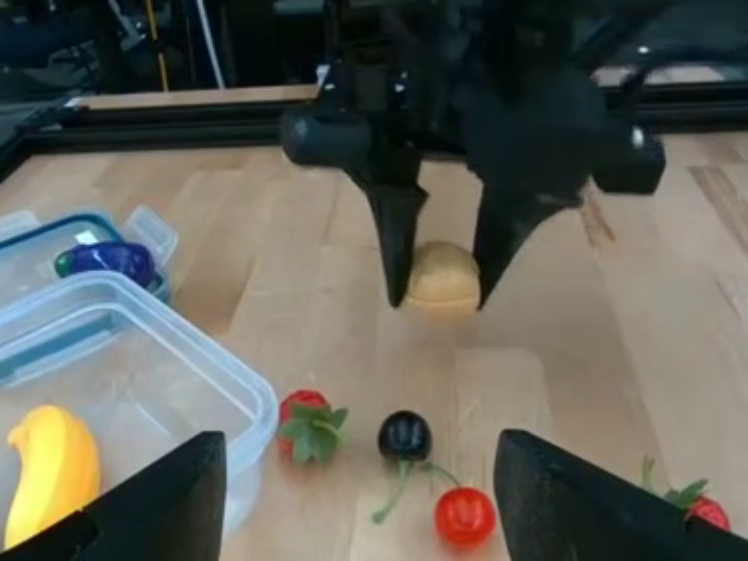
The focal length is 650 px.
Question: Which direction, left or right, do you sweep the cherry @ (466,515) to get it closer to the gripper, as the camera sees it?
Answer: left

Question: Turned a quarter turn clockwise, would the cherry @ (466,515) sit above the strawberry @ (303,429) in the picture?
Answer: no

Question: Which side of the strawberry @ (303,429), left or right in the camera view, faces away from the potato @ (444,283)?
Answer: left

